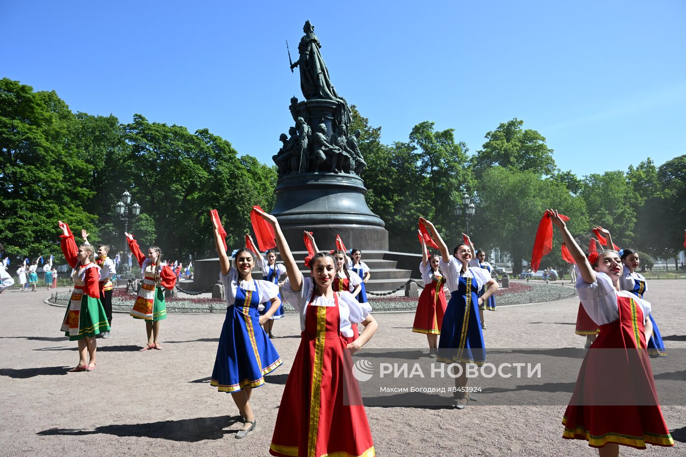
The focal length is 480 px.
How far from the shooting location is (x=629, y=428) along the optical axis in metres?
3.58

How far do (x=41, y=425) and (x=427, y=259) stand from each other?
6445mm

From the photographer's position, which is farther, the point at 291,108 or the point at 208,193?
the point at 208,193

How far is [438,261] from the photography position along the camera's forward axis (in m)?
9.76

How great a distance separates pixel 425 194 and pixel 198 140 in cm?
2368

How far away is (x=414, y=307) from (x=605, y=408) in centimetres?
1256

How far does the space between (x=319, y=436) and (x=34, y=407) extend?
4.45 meters

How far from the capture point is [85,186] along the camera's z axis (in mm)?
45906

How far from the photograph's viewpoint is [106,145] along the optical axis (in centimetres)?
5044

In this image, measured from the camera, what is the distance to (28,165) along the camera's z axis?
1489 inches

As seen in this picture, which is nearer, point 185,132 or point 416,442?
point 416,442

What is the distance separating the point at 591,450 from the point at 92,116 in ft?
199

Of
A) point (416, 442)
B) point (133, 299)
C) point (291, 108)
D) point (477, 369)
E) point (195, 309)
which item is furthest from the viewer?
point (291, 108)

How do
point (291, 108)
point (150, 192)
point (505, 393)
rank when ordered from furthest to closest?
point (150, 192) > point (291, 108) > point (505, 393)

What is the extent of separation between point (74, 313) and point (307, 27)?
74.0 feet

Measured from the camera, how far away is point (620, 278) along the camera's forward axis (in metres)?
8.02

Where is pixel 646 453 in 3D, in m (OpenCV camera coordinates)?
(2.74, 2.03, 4.36)

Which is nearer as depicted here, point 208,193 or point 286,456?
point 286,456

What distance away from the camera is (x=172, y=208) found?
160 feet

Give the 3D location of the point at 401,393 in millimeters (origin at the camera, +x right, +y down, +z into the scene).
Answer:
(793, 2230, 6547)

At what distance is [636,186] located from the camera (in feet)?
227

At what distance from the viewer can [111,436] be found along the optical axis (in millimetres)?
4910

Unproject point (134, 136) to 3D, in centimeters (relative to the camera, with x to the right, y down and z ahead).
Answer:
(-1974, -867, 4575)
